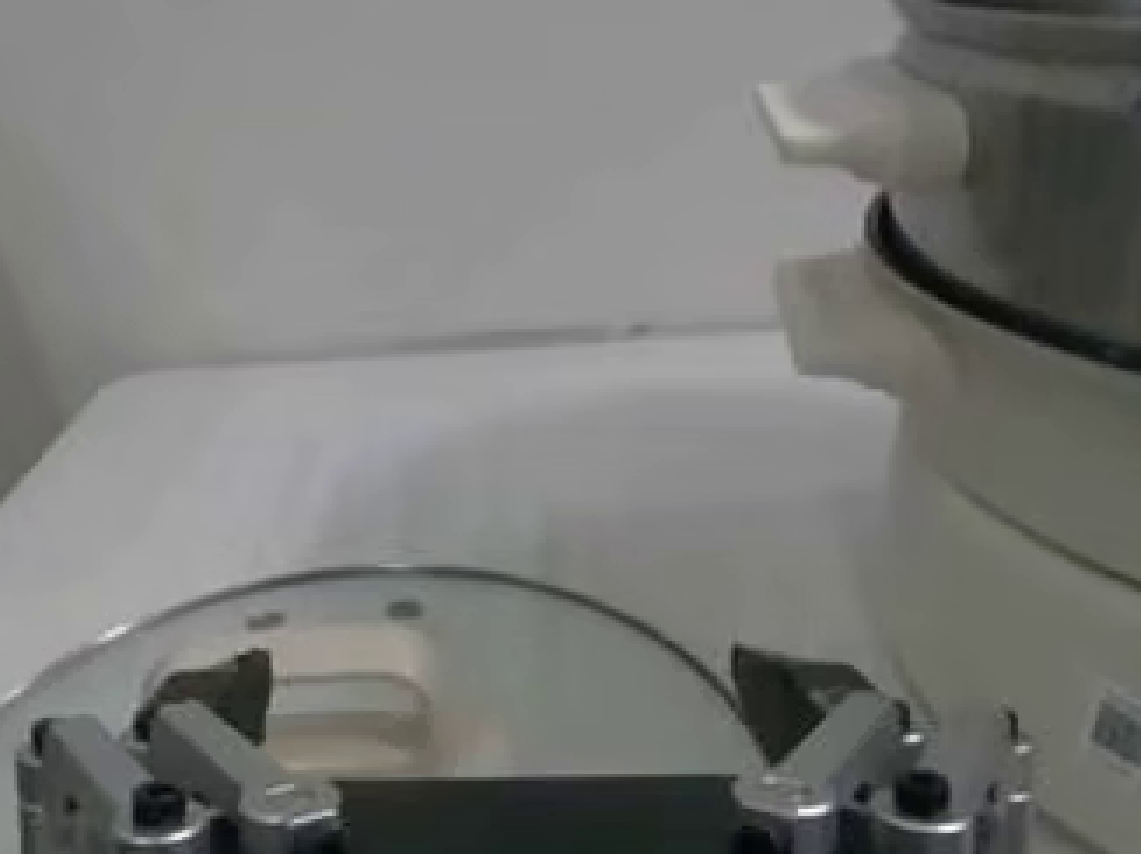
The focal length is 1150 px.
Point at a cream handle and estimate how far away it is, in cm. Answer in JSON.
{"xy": [866, 120], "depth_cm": 29.4}
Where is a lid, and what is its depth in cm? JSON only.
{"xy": [579, 677], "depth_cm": 39.7}
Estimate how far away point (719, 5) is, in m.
0.617
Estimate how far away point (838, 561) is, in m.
0.456
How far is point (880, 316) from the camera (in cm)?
32.3
